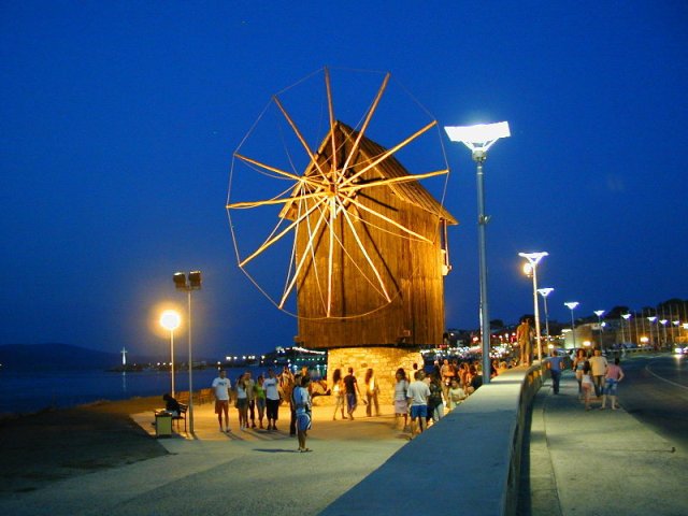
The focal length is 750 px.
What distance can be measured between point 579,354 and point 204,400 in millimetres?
20362

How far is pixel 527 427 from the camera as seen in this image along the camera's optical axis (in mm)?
17453

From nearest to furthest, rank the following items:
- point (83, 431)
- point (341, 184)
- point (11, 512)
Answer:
1. point (11, 512)
2. point (83, 431)
3. point (341, 184)

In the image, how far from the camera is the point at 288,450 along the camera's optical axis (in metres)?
16.4

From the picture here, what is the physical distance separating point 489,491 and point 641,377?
3614 cm

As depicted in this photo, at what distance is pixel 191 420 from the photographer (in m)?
21.7

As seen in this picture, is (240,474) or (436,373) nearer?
(240,474)

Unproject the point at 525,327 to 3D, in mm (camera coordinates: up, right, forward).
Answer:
(-3046, 7957, 32875)

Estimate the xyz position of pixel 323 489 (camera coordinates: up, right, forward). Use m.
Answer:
(-3.53, -0.32, 11.41)

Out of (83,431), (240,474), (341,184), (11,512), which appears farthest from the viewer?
(341,184)

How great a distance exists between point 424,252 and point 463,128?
14.6m

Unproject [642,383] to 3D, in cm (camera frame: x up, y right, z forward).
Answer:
(-581, 1384, 3472)

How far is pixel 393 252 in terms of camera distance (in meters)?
32.3

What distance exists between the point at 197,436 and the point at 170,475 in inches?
293

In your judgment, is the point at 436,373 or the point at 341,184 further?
the point at 341,184

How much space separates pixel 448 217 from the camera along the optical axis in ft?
125

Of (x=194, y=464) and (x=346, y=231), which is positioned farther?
(x=346, y=231)

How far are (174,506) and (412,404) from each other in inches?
316

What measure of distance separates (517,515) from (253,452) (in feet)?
26.5

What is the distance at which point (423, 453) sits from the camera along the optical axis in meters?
8.05

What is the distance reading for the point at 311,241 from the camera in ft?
108

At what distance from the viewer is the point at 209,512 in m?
10.1

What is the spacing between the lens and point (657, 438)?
15844 mm
